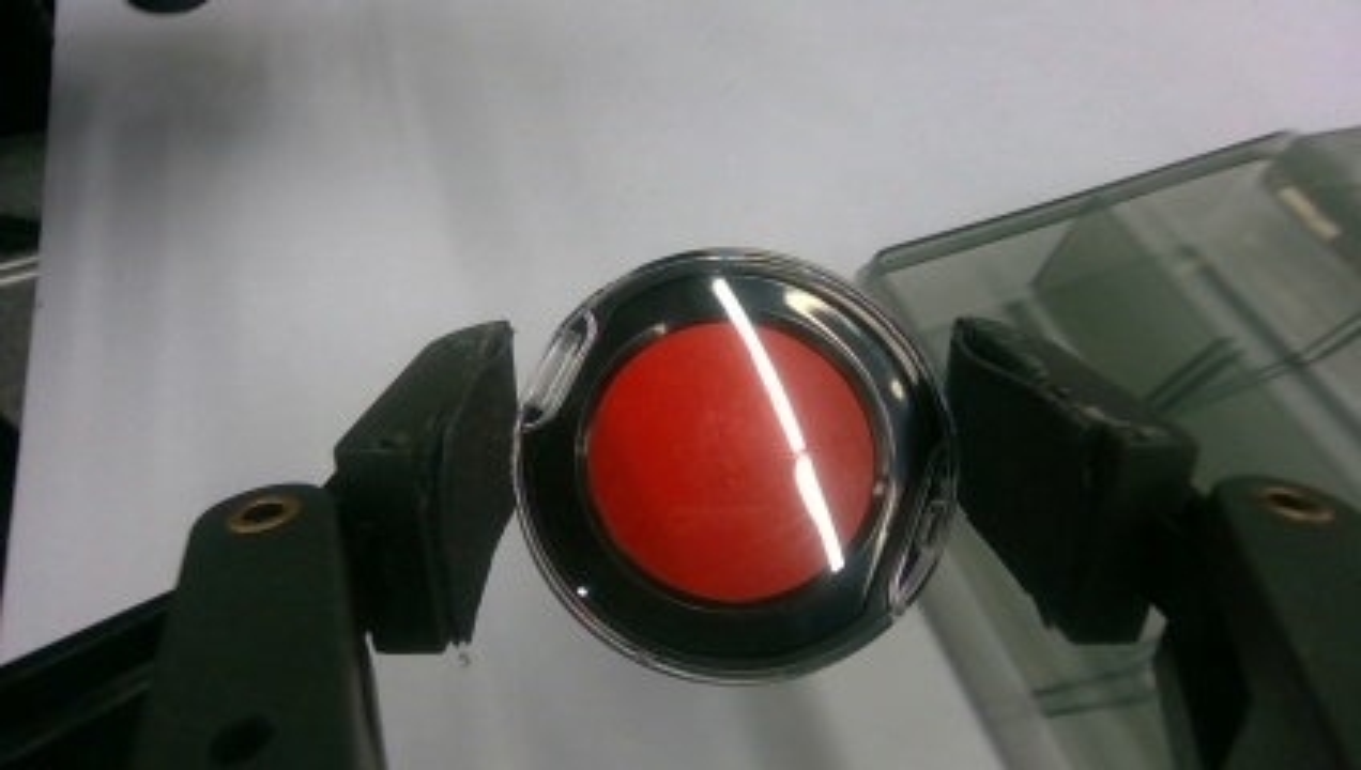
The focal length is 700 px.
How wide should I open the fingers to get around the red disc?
35 mm

